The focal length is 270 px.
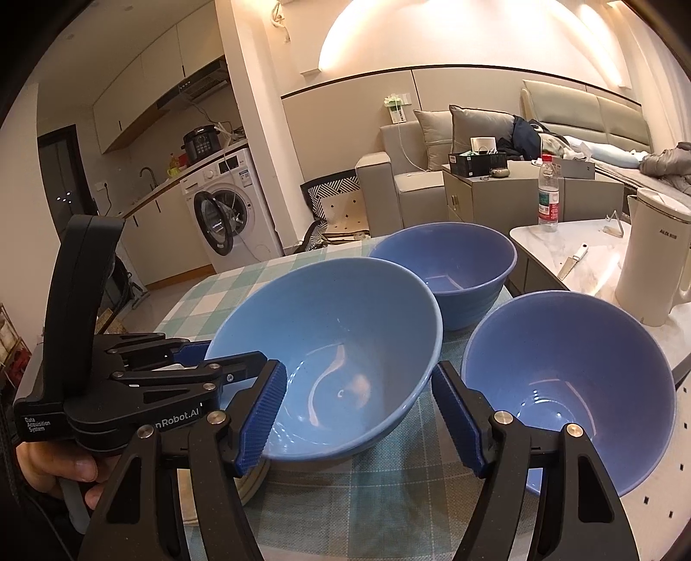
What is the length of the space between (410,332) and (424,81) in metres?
2.136

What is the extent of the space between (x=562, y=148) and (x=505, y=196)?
94.9cm

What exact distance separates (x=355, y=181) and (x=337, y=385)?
2015 mm

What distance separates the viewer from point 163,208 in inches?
65.61

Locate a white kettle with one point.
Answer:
[647, 266]

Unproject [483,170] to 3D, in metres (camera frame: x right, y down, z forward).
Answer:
(0.402, -0.414, 0.715)

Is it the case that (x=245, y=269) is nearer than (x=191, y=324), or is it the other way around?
(x=191, y=324)

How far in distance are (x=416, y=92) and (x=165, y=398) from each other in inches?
86.59

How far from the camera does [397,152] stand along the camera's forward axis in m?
1.686

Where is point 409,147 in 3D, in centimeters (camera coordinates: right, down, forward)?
(36.3, -108.3, 164.9)

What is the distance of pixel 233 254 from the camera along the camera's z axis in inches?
69.97

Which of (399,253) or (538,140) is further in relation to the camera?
(538,140)

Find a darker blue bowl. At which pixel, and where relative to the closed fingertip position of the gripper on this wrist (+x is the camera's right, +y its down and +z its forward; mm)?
[570,379], offset (180, 32, 35)

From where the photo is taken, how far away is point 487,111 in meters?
1.140

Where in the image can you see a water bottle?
(549, 194)

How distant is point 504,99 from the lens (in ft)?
4.619

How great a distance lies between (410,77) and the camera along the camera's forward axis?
4.717 feet

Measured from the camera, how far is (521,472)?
0.048 metres

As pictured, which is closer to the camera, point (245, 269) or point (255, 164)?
point (245, 269)

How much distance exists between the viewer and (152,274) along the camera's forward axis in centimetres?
207.6
